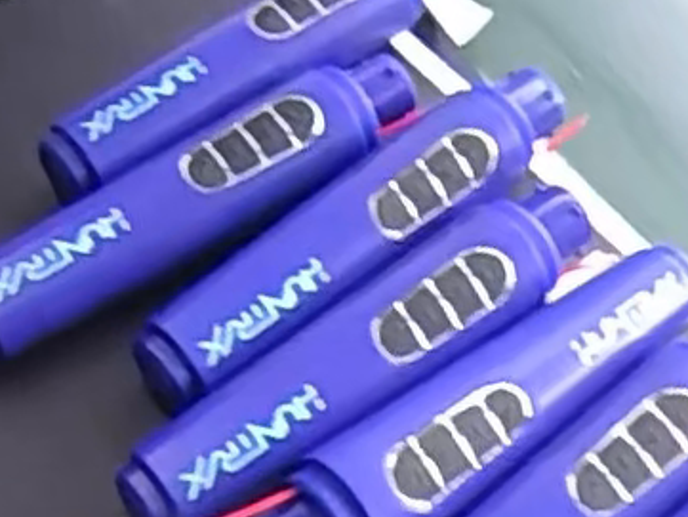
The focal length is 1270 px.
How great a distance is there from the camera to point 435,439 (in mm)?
371

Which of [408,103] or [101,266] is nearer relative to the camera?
[101,266]

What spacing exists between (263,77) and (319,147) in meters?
0.04

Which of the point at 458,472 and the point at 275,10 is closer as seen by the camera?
the point at 458,472

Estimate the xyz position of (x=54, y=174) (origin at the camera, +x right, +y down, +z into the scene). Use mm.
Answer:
(-98, -28, 428)

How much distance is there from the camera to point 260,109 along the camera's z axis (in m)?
0.43

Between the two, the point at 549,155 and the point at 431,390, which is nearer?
the point at 431,390

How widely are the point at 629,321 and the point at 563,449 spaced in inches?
2.04

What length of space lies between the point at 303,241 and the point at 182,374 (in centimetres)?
5.7

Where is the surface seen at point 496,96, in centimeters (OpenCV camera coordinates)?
(5.4, -5.7, 45.0)

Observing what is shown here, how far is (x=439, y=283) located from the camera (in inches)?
15.75

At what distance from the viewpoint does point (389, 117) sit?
453mm

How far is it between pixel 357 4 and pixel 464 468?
182mm

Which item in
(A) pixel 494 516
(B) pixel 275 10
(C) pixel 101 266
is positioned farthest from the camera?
(B) pixel 275 10

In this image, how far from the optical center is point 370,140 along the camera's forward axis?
43.8 centimetres

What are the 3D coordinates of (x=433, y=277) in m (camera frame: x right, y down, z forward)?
(0.028, 0.006, 0.399)

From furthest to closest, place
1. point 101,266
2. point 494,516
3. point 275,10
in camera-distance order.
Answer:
1. point 275,10
2. point 101,266
3. point 494,516

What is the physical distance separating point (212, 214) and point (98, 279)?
4.3 cm

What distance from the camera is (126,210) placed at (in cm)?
40.7

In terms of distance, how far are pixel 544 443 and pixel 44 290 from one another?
159 millimetres

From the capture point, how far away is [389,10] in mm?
479

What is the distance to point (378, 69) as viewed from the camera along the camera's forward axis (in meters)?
0.45

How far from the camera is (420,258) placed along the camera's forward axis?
399 mm
